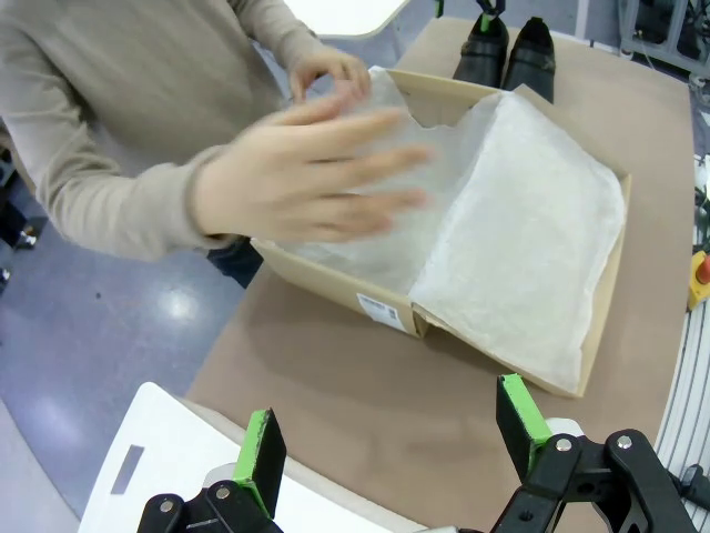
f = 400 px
Prompt: In terms of distance to the camera, which is greater: point (372, 80) or point (75, 204)?
Options: point (372, 80) | point (75, 204)
Response: point (372, 80)

Prompt: How far away from the viewer does point (596, 250) sit?
Options: 466 mm | 307 mm
Response: 466 mm

Prompt: From this vantage point, how far off is point (595, 210)?
Options: 783 mm | 480 mm
Response: 480 mm

Prompt: Along the viewing direction, how far away is point (575, 411)?
Options: 135 mm | 236 mm | 412 mm | 77 mm
Response: 412 mm

Prompt: Give me the depth of point (692, 133).
Options: 186 mm | 262 mm | 520 mm | 369 mm
Response: 520 mm

Prompt: What's the range from the camera to point (214, 56)?
Options: 898 mm | 543 mm | 1485 mm | 2457 mm
Response: 543 mm

